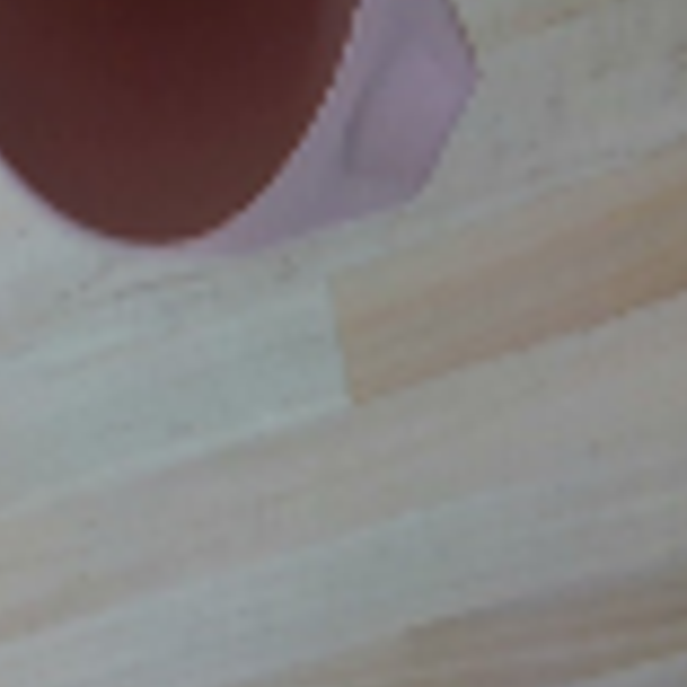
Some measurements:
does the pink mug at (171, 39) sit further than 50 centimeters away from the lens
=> No.
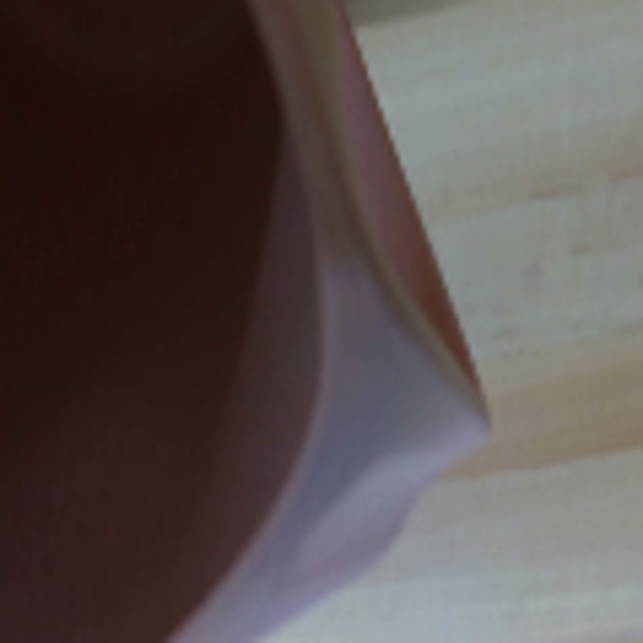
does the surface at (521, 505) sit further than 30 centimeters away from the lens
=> No.
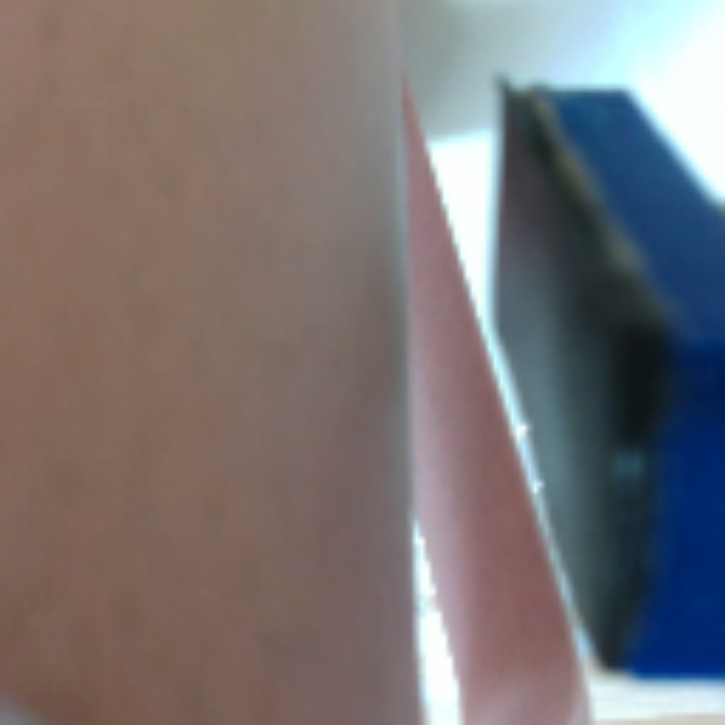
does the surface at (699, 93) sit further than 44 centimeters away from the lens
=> No.
